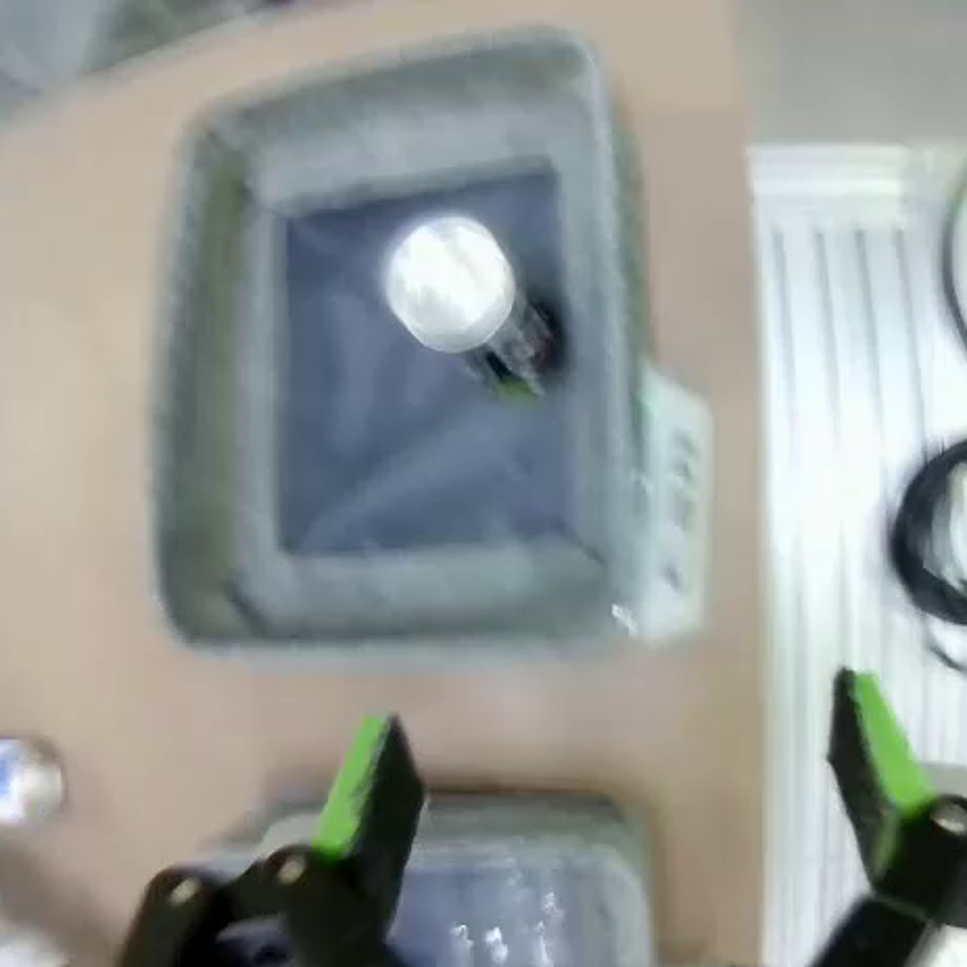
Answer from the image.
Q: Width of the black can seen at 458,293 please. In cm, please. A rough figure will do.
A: 4
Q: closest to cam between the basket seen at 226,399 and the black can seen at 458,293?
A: black can
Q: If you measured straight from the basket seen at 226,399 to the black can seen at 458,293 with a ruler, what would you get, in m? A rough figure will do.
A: 0.19
